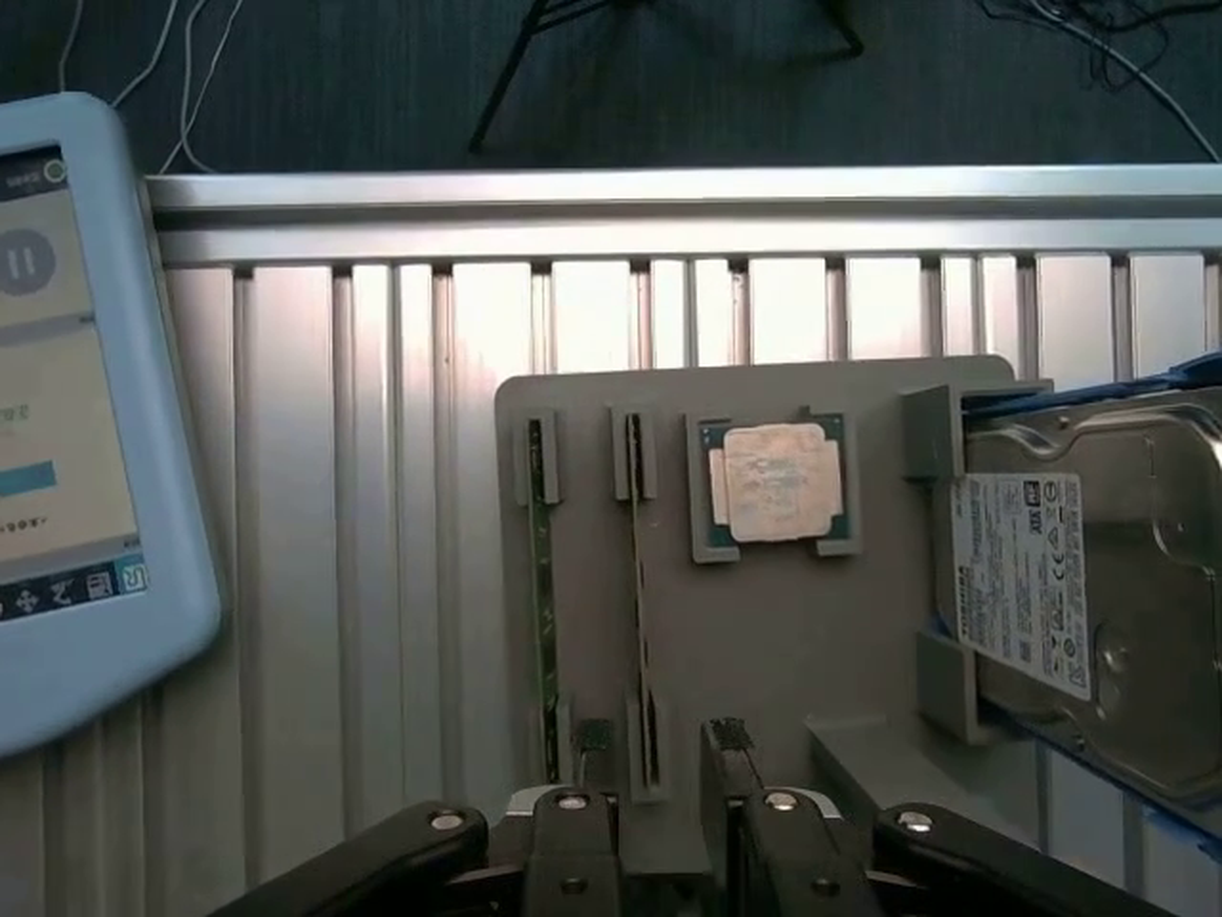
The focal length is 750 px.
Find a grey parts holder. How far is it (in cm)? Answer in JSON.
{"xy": [778, 635], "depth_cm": 29.5}
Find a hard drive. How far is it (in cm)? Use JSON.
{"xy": [1089, 505], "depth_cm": 19.7}
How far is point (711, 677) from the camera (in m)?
0.294
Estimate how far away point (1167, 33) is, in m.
1.171
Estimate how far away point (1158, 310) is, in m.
0.309
